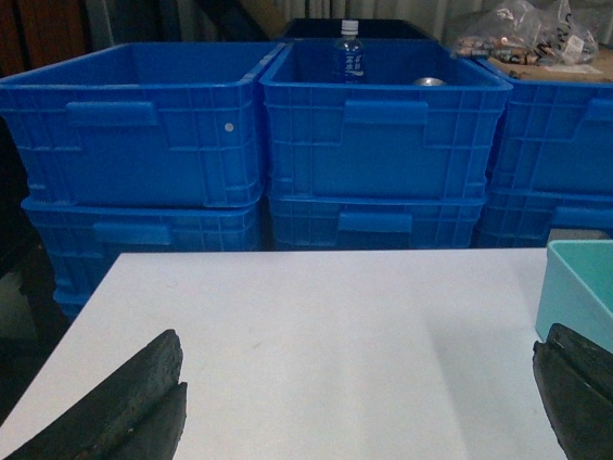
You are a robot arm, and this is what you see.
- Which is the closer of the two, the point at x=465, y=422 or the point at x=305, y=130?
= point at x=465, y=422
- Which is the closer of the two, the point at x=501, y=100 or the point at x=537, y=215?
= point at x=501, y=100
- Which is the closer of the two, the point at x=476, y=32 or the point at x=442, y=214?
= point at x=442, y=214
